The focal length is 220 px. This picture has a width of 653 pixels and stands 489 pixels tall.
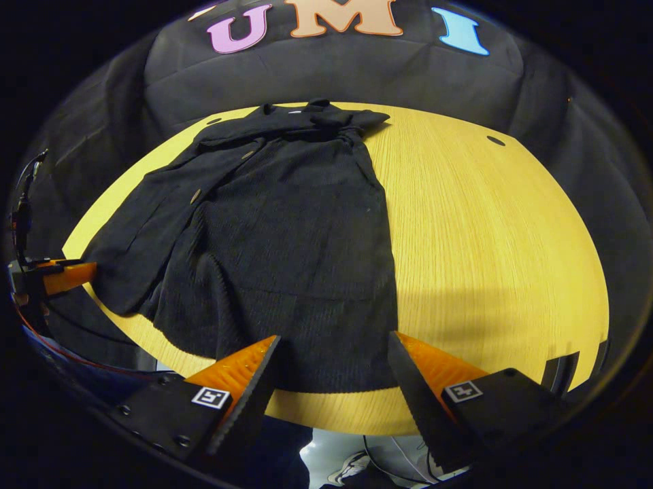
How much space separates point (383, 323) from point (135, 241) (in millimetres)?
281

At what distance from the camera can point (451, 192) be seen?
244mm

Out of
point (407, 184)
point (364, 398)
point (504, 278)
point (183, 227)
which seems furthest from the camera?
point (407, 184)

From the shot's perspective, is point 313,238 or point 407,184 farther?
point 407,184

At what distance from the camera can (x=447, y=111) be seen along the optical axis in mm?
557

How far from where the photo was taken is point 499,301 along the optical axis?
145 millimetres

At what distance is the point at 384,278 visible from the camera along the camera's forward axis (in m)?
0.166

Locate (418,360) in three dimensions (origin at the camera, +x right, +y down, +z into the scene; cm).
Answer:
(5.0, 6.8, 9.7)

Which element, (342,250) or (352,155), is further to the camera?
(352,155)

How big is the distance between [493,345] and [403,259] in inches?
4.45

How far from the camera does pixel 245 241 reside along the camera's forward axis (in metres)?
0.193

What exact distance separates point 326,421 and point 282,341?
2.75 inches

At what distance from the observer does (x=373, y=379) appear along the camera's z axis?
0.383ft

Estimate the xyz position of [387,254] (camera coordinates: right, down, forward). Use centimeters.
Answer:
(5.0, 0.8, 18.1)

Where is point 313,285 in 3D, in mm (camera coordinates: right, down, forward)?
(-10, 34, 163)

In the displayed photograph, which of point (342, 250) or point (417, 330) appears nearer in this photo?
point (417, 330)

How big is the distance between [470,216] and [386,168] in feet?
0.417

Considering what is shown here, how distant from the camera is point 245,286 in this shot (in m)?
0.163

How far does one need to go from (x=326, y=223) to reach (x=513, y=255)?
7.97 inches

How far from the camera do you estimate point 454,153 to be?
33.5 centimetres

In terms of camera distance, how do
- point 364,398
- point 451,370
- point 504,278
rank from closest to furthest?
point 451,370 < point 364,398 < point 504,278

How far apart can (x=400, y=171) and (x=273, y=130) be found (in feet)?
0.704

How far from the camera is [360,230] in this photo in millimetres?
197
